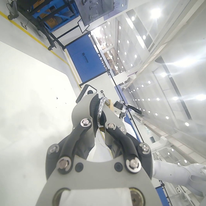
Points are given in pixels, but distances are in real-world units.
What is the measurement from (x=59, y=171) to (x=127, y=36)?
20.375 feet

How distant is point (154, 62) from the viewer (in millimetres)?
4268

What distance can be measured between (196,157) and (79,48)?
6598 millimetres

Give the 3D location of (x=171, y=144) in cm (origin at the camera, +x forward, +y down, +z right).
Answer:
(513.8, 236.2, 388.8)

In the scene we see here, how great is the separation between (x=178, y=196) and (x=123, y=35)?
8.451m

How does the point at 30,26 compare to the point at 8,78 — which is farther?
the point at 30,26

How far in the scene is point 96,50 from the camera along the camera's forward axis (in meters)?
3.288

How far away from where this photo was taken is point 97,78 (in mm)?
3258

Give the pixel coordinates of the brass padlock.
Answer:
[110, 105]

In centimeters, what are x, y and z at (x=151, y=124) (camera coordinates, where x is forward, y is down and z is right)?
(648.5, 147.9, 337.4)

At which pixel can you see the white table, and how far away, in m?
(19, 87), 0.280 m

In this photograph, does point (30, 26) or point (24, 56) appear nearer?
point (24, 56)

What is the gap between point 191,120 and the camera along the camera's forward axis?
363.4 centimetres

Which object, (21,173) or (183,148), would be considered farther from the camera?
(183,148)

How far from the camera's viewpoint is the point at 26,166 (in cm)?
20.6

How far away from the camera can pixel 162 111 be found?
207.81 inches

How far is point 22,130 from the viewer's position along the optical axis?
0.777ft

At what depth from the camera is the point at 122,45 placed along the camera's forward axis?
5.739 m

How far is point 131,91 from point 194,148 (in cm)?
461.8
